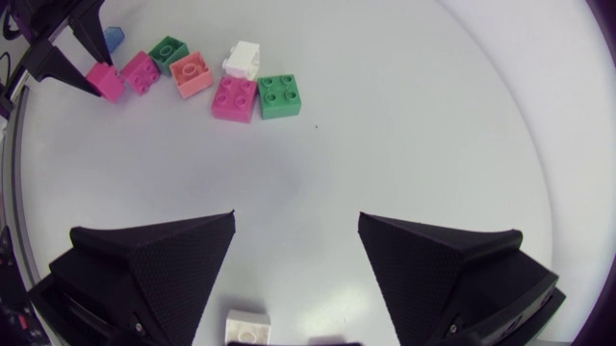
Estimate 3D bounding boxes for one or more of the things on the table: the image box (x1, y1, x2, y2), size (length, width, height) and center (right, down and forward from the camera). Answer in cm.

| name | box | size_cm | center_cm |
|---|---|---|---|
| green toy brick | [258, 75, 301, 119] | [3.3, 3.1, 2.3] | [-2.5, -6.2, 17.2] |

